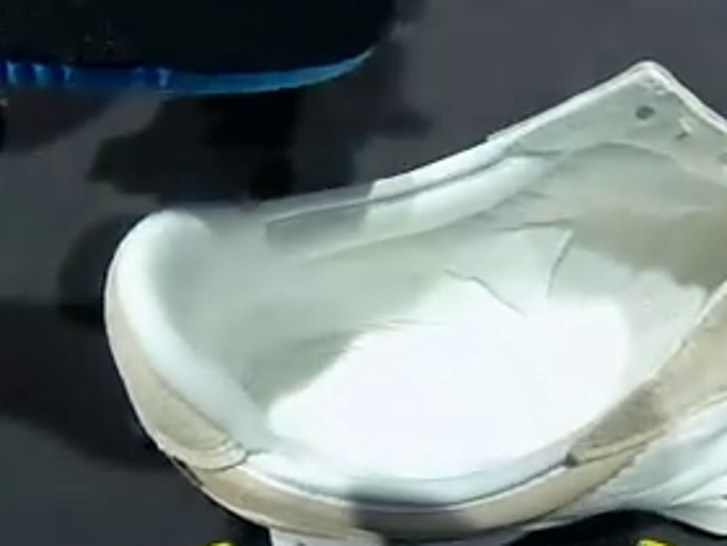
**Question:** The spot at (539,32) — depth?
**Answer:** ~313 mm

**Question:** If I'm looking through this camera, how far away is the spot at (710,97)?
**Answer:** ~271 mm

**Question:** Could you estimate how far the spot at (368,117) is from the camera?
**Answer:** ~277 mm

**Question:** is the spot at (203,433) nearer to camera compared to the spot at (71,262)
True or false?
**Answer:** true

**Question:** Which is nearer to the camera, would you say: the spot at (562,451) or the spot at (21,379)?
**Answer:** the spot at (562,451)

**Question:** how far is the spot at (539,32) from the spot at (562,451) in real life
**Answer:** ~300 mm

